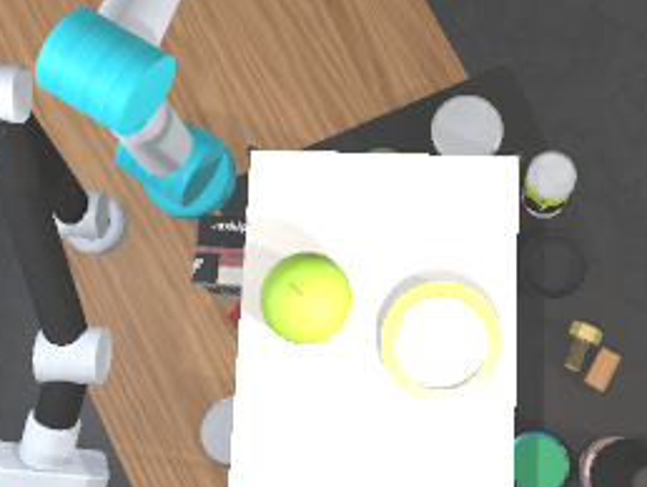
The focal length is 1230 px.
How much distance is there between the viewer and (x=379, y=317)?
3.330ft

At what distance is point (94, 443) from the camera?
212.1cm

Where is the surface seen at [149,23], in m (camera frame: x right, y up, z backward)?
(-0.158, 0.200, -1.117)

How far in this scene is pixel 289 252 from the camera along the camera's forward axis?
1.03 meters

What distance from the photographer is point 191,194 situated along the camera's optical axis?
4.496 feet

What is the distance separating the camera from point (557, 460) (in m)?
1.31

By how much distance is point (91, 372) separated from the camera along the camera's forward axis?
3.887 feet

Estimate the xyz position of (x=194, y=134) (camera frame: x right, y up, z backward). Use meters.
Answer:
(-0.141, 0.120, -1.350)

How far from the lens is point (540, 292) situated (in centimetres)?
142.4

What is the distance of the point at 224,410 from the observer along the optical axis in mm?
1312

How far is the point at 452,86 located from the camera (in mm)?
1481

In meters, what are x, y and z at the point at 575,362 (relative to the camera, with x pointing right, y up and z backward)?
(0.287, -0.136, -1.398)
